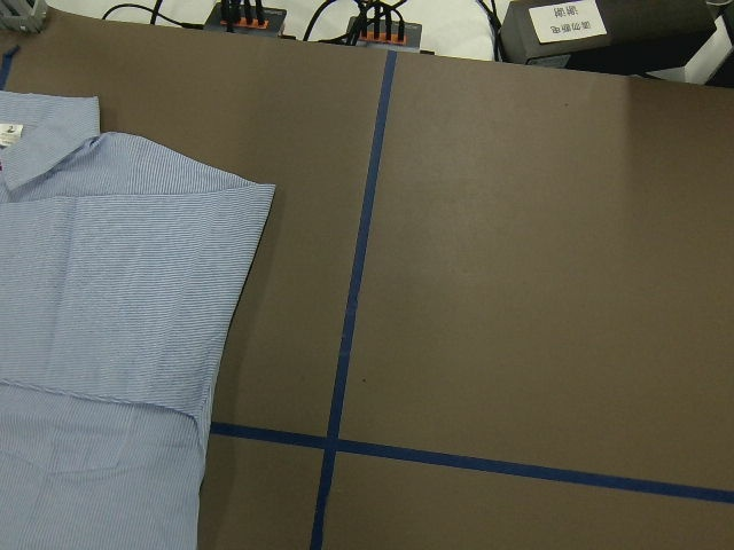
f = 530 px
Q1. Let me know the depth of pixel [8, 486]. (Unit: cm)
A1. 44.4

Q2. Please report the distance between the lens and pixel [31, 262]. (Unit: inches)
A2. 19.6

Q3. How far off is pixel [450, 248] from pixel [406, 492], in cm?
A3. 22.0

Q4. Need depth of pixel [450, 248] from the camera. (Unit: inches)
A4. 19.8

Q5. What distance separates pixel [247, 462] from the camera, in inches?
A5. 17.8

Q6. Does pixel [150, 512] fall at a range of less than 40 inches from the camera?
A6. yep

